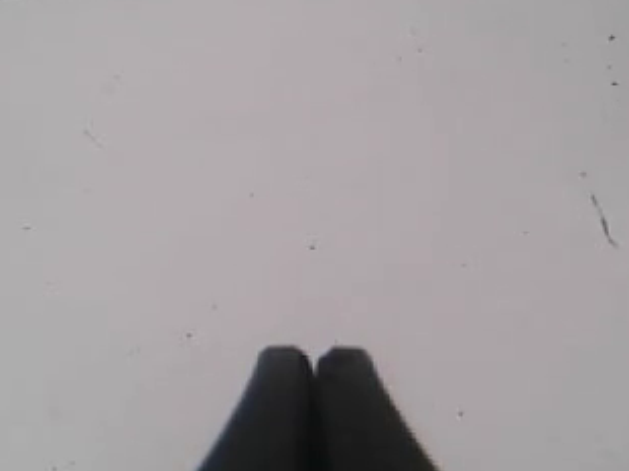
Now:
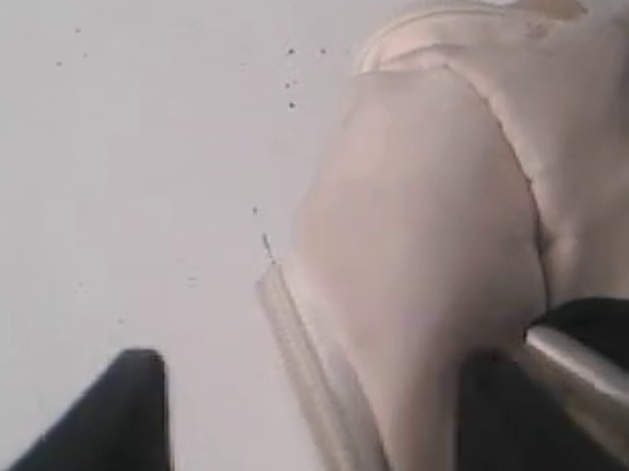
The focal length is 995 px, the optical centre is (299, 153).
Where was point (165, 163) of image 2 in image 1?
[495, 137]
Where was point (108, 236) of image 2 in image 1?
[447, 196]
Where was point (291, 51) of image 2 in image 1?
[612, 39]
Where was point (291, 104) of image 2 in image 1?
[613, 85]
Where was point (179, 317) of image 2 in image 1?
[514, 262]
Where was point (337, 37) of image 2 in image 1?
out of view
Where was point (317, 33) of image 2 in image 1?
out of view
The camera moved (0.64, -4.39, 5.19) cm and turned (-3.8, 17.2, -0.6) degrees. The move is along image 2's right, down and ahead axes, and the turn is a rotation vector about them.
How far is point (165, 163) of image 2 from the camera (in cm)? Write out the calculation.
In image 1: (495, 137)
Lens distortion: small
Corrected for the turn = (495, 137) rotated by (3.8, -17.2, 0.6) degrees = (194, 71)
Disparity in y = 71 - 163 = -92 px
Pixels from centre = 71 - 153 = -82 px
Depth = (focal length * move down - pixels from centre * move ahead) / disparity = (995 * (-4.39) - (-82) * 5.19) / (-92) = (-4368.05 - (-425.58)) / (-92) = -3942.47 / (-92) = 42.9 cm
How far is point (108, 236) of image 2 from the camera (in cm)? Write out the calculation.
In image 1: (447, 196)
Lens distortion: small
Corrected for the turn = (447, 196) rotated by (3.8, -17.2, 0.6) degrees = (146, 129)
Disparity in y = 129 - 236 = -107 px
Pixels from centre = 129 - 153 = -24 px
Depth = (focal length * move down - pixels from centre * move ahead) / disparity = (995 * (-4.39) - (-24) * 5.19) / (-107) = (-4368.05 - (-124.56)) / (-107) = -4243.49 / (-107) = 39.7 cm
